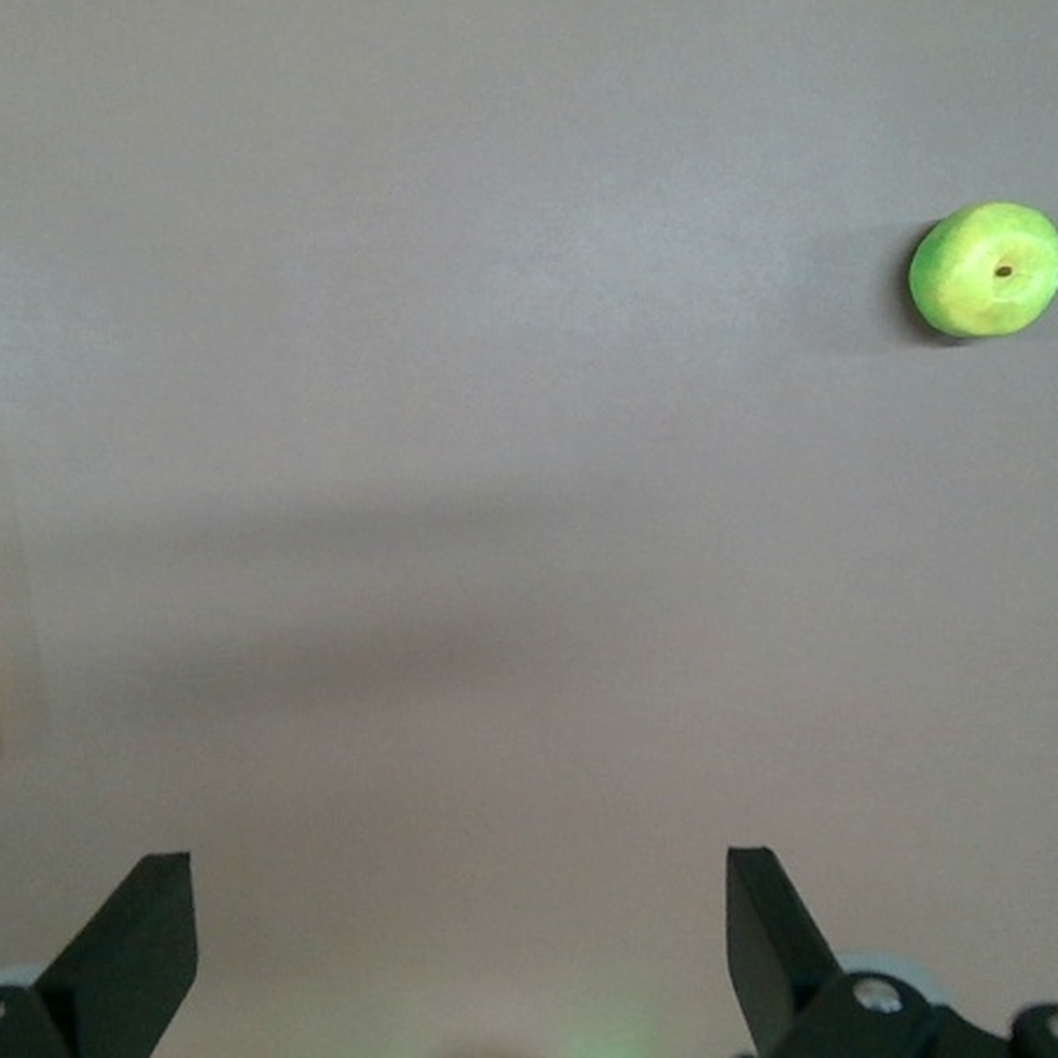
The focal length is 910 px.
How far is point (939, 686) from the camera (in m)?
0.643
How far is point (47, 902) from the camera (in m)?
0.692
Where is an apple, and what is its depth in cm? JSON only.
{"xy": [988, 270], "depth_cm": 53.0}
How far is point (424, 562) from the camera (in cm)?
63.5
